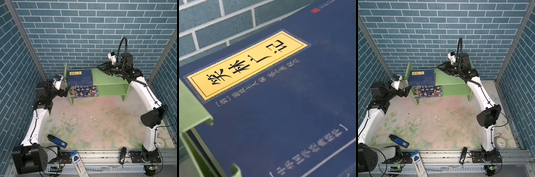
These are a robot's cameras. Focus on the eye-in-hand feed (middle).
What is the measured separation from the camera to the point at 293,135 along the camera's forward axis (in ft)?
0.449

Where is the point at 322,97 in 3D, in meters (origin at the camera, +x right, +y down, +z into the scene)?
(0.033, 0.006, 0.157)

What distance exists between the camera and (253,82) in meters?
0.169

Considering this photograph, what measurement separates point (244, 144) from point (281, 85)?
0.169 ft

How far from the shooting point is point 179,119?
0.081 meters

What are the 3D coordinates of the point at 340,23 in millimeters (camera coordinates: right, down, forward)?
(57, -48, 213)

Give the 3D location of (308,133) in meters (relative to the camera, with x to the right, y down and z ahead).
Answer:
(0.021, 0.024, 0.137)

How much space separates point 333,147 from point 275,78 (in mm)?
61

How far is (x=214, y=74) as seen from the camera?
6.96 inches

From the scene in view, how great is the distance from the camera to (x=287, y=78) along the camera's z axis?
0.562 ft

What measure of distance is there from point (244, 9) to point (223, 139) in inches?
14.64

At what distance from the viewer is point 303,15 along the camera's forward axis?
0.227 m

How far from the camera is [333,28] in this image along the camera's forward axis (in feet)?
0.687

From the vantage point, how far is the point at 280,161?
0.125 m

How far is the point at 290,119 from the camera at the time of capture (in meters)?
0.145

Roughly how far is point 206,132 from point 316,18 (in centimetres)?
13.8
